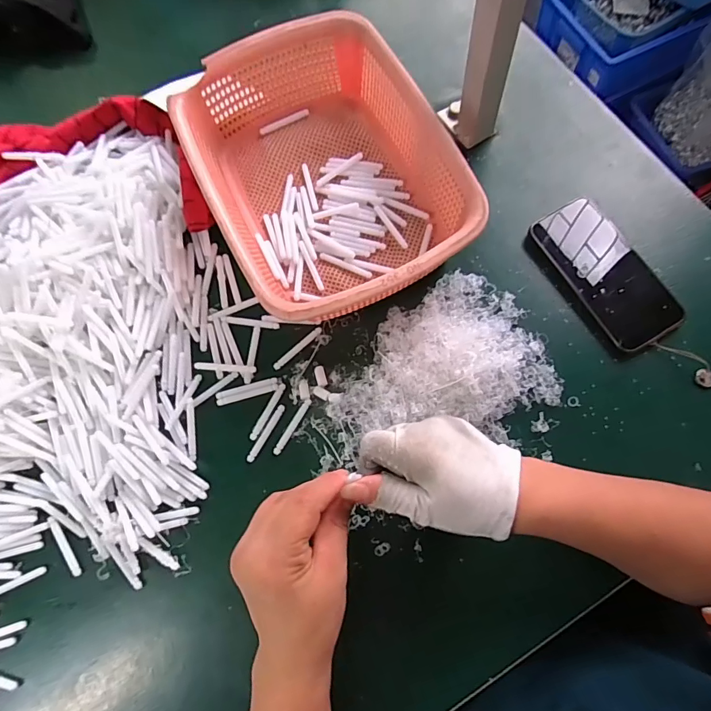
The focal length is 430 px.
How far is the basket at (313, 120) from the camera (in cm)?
42.6
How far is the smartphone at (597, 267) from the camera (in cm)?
42.4
